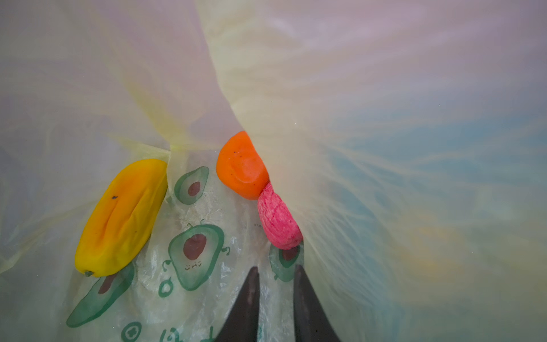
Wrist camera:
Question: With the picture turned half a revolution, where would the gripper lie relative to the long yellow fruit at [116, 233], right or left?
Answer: left

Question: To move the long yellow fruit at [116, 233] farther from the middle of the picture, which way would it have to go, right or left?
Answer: left

